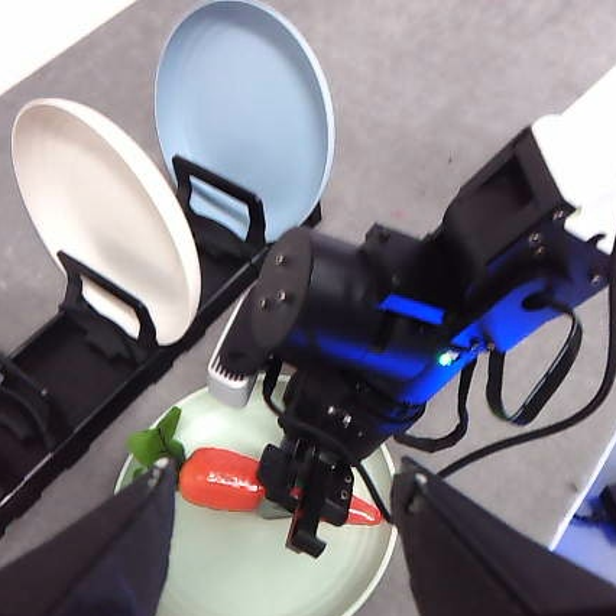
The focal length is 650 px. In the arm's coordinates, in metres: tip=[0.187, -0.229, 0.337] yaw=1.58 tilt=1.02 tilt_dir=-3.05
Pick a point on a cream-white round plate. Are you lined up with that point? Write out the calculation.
Cream-white round plate: pixel (96, 204)
Spot straight below the gripper: below the picture
Gap right in the picture ≈ -0.179 m
Gap up in the picture ≈ 0.349 m
Picture right, in the arm's axes = (cos(yaw), sin(yaw)) = (cos(1.58), sin(1.58)) = (-0.009, 1.000)
Picture up, in the arm's axes = (-sin(yaw), cos(yaw)) = (-1.000, -0.009)
Move = gap right * picture right + gap up * picture up = -0.179 * (-0.009, 1.000) + 0.349 * (-1.000, -0.009) = (-0.347, -0.182) m
Target = tip + move = (0.187, -0.229) + (-0.347, -0.182) = (-0.160, -0.411) m
Length of the move = sqrt((-0.347)^2 + (-0.182)^2) = 0.392 m
Lined up (within 0.02 m)? 0.392 >= 0.02, so no
